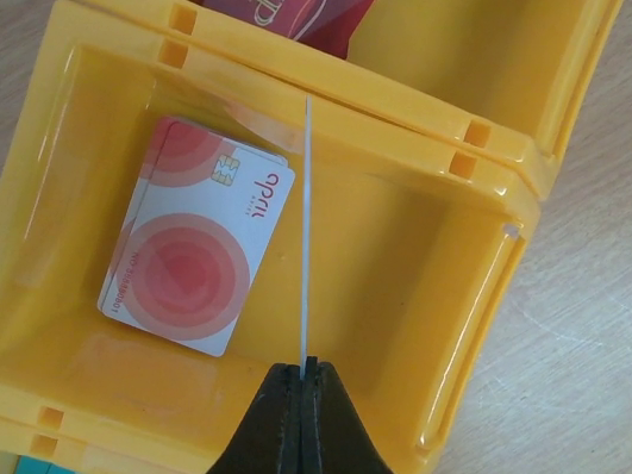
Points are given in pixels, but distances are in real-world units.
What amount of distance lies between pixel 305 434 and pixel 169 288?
0.138 m

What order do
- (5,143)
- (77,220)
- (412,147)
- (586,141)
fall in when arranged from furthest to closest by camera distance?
(586,141) → (5,143) → (77,220) → (412,147)

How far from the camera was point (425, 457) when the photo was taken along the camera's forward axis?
0.181 m

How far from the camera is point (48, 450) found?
13.7cm

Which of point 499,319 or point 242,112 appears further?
point 499,319

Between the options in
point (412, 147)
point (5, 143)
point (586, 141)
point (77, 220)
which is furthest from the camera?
point (586, 141)

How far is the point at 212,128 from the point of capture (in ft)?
0.637

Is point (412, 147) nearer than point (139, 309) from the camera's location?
Yes

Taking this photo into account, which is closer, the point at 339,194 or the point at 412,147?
the point at 412,147

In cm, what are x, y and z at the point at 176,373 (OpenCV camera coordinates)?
(-5.2, 5.1, 17.5)

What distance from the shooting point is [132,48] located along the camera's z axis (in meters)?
0.124

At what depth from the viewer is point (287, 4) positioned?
17.6cm

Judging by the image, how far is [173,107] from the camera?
0.194 m

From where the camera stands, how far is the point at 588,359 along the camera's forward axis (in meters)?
0.237

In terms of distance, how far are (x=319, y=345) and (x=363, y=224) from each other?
0.060 metres

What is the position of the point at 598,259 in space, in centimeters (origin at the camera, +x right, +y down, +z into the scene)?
(13.7, 1.1, 23.0)

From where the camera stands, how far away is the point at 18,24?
189 millimetres

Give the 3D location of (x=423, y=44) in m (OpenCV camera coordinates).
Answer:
(0.047, -0.085, 0.205)

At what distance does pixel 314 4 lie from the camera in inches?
7.03

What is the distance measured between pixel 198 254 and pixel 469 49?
0.149m

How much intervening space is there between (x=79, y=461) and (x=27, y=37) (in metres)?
0.169

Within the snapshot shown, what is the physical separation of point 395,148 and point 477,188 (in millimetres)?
28

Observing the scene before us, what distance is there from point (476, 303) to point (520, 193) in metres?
0.049
